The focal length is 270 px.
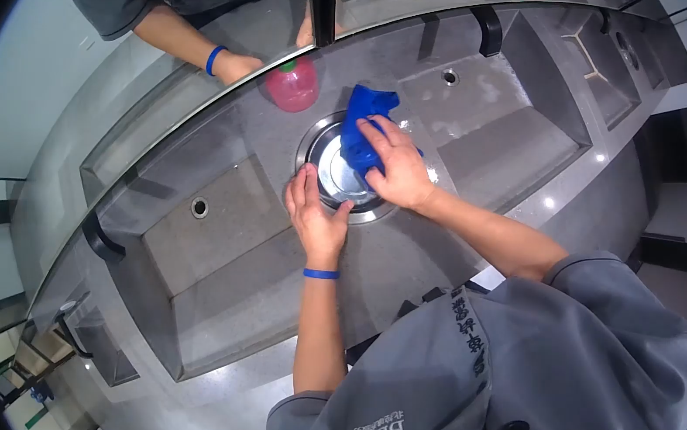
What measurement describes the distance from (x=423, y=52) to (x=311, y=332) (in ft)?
2.17

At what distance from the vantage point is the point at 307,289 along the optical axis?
0.40 m

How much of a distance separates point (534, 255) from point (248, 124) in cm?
51.3

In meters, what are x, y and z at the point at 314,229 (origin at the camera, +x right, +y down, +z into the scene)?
(-0.044, 0.023, 0.408)

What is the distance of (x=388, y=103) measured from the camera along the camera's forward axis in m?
0.44

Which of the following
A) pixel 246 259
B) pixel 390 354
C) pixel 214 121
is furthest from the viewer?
pixel 246 259

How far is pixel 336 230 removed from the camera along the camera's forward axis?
416mm

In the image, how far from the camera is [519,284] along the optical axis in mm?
247

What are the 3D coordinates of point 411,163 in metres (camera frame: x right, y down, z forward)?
(0.102, -0.078, 0.394)

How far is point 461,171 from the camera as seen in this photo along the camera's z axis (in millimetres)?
607

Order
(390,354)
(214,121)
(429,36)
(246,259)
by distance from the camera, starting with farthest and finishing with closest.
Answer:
(246,259) → (429,36) → (214,121) → (390,354)

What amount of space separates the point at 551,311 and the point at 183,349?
785 millimetres

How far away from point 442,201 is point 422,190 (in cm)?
3.5

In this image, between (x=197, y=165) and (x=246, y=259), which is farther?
(x=246, y=259)

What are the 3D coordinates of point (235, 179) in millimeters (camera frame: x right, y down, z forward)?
(-275, -91, 642)

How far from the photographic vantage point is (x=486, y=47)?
36.5 cm

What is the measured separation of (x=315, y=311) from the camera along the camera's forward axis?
38.0 cm

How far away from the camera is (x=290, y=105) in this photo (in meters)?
0.44

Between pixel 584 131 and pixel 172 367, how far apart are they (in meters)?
1.30

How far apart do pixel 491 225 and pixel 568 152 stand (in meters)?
0.52

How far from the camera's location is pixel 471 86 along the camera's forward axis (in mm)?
663

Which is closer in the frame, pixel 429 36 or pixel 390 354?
pixel 390 354
